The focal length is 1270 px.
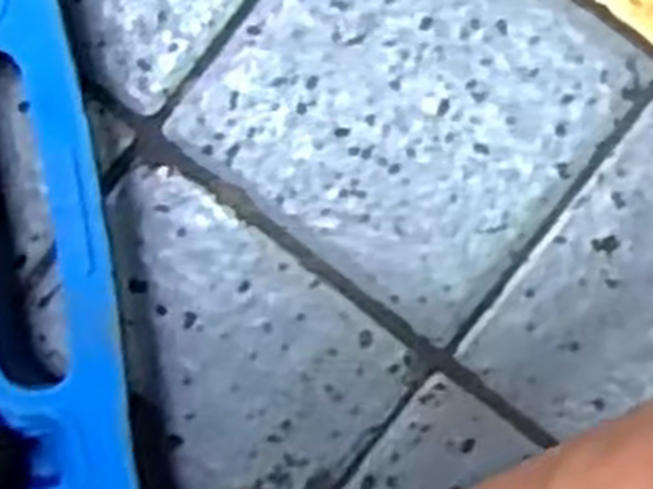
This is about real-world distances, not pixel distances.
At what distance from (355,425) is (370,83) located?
0.475ft

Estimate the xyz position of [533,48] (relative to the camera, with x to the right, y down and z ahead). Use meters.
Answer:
(0.087, -0.082, 0.527)

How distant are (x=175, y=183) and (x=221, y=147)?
2.5cm

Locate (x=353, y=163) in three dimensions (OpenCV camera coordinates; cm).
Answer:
(1.2, -3.4, 53.4)

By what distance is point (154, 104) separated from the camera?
54.0cm

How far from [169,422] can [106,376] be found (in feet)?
0.215

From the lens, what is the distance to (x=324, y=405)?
0.546 meters

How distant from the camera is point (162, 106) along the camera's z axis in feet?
1.774

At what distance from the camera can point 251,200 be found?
21.12 inches

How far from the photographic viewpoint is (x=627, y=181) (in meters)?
0.527

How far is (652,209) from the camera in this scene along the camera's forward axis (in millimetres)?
529

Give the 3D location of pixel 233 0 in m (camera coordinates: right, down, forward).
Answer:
(-0.039, -0.103, 0.531)

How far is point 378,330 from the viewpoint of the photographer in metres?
0.541

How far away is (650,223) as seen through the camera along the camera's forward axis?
0.530 m

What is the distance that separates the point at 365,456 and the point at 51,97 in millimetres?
199

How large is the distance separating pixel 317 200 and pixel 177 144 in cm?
6.4

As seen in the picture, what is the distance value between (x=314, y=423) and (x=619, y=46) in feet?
0.671

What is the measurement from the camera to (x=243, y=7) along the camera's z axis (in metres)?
0.533
